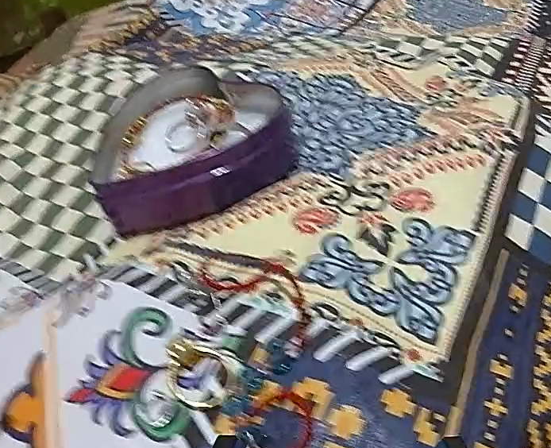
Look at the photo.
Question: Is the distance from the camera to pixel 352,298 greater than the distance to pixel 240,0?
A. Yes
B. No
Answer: B.

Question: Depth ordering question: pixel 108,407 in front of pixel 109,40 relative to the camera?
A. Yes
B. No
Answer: A.

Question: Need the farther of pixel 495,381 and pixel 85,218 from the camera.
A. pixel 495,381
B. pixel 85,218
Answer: B.

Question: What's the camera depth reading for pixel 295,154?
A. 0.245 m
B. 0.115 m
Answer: A.

